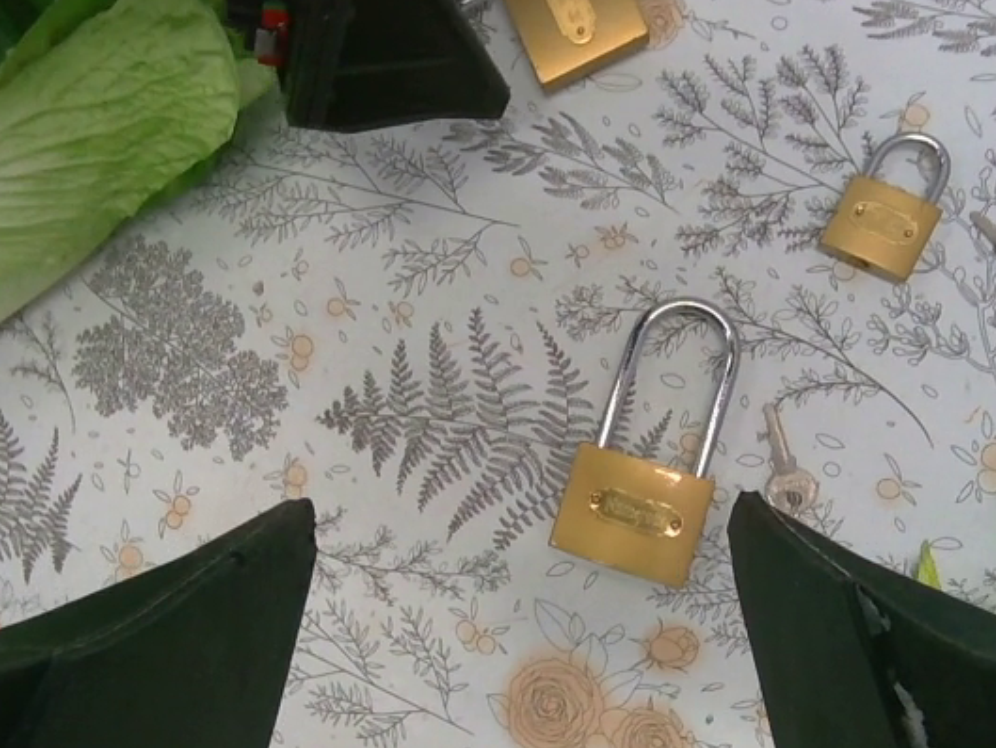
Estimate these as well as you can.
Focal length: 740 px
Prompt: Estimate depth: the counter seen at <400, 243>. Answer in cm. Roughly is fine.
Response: Its depth is about 34 centimeters.

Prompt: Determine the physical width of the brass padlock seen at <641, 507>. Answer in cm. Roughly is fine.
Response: That'd be about 5 centimeters.

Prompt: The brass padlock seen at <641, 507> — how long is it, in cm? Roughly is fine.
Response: Around 11 centimeters, longest side.

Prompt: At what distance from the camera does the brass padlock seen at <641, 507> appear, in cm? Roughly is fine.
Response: 29 centimeters.

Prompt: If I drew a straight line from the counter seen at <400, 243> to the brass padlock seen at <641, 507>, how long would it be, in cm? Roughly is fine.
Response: It comes to 16 centimeters.

